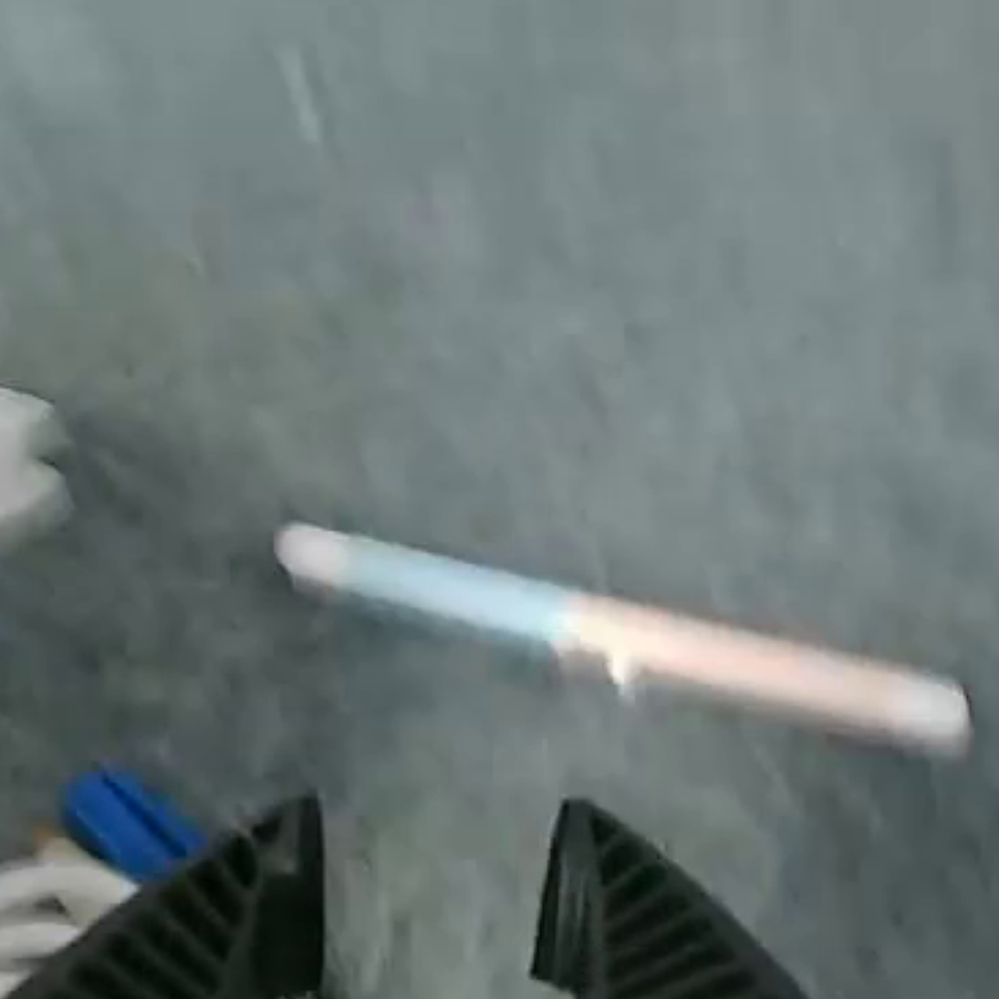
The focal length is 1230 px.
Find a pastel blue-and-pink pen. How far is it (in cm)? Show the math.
Pixel: (625, 639)
Edge pixels: (279, 563), (971, 729)
Apparent span = √((971 − 279)² + (729 − 563)²) = 712 px
Actual span ≈ 14.9 cm
Distance from the camera = focal length × actual span ÷ apparent span = 1230 × 14.9 ÷ 712 = 25.7 cm
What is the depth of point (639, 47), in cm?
32.8
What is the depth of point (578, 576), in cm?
26.8
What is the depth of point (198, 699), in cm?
26.5
